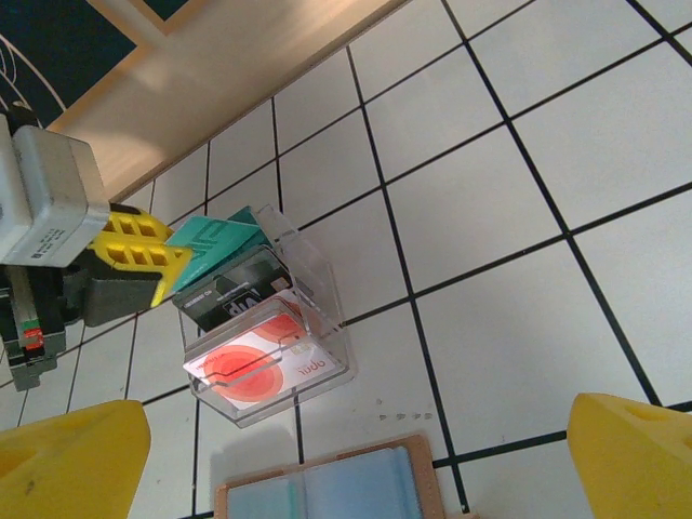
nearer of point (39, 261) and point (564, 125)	point (39, 261)
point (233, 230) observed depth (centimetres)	30.0
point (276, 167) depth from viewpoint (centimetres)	42.0
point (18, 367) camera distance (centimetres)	19.2
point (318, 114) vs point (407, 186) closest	point (407, 186)
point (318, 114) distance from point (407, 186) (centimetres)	15.0
